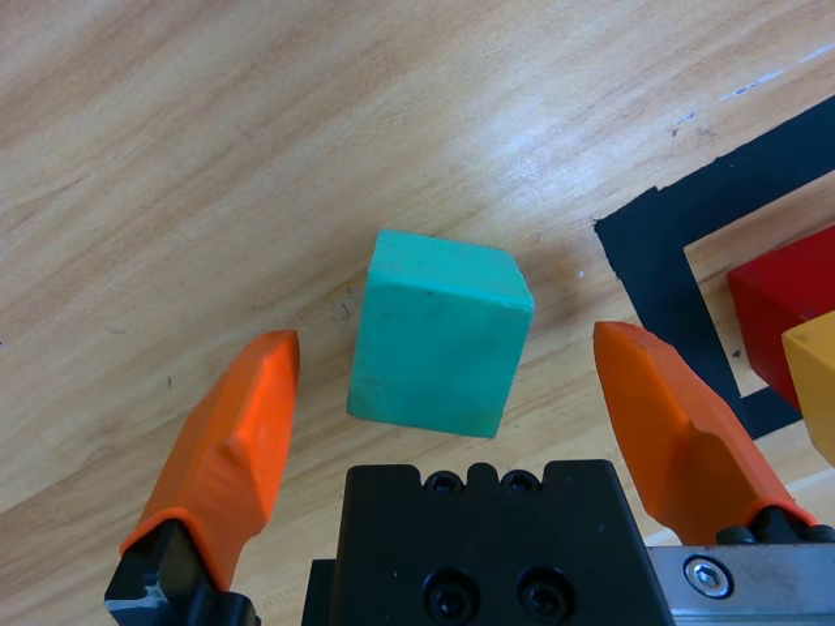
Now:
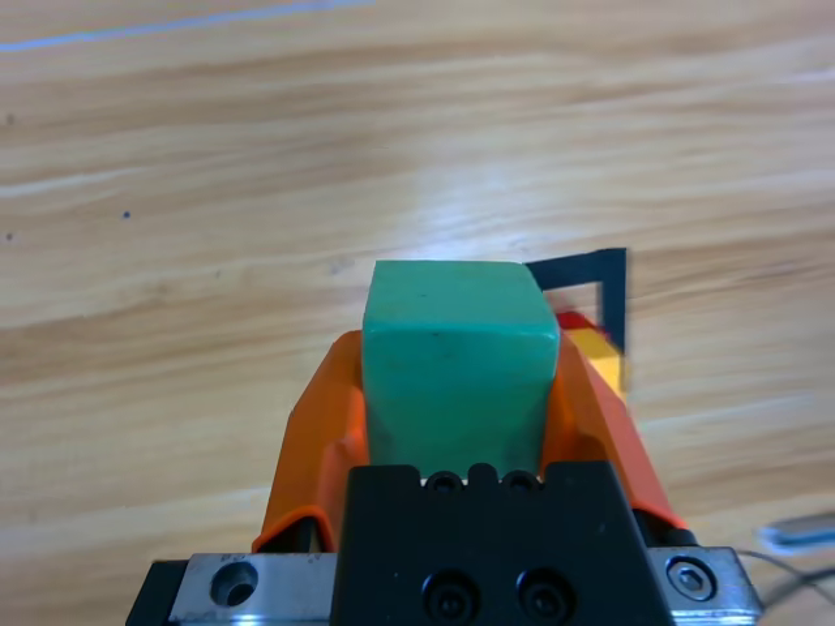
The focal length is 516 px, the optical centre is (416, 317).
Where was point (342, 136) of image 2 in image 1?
[250, 57]
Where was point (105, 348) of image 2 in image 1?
[81, 528]
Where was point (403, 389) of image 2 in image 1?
moved
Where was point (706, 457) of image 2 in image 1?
out of view
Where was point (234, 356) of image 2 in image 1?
hidden
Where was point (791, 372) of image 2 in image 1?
out of view
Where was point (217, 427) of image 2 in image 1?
[280, 584]
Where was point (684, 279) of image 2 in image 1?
out of view
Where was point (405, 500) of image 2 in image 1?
on the gripper
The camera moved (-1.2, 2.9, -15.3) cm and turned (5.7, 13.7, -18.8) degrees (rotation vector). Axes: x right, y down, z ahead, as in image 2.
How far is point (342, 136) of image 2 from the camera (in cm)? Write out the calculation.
Same point in image 1: (250, 57)
Lens distortion: small
Corrected for the turn = (250, 57) rotated by (-5.7, -13.7, 18.8) degrees = (208, 38)
Disparity in x = 208 - 342 = -134 px
Pixels from centre = 208 - 416 = -208 px
Depth = (focal length * move right - pixels from centre * move ahead) / disparity = (516 * (-1.2) - (-208) * (-15.3)) / (-134) = (-619.2 - 3182.4) / (-134) = -3801.6 / (-134) = 28.4 cm
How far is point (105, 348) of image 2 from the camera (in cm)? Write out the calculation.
Same point in image 1: (81, 528)
Lens distortion: small
Corrected for the turn = (81, 528) rotated by (-5.7, -13.7, 18.8) degrees = (-233, 470)
Disparity in x = -233 - 105 = -338 px
Pixels from centre = -233 - 416 = -649 px
Depth = (focal length * move right - pixels from centre * move ahead) / disparity = (516 * (-1.2) - (-649) * (-15.3)) / (-338) = (-619.2 - 9929.7) / (-338) = -10548.9 / (-338) = 31.2 cm
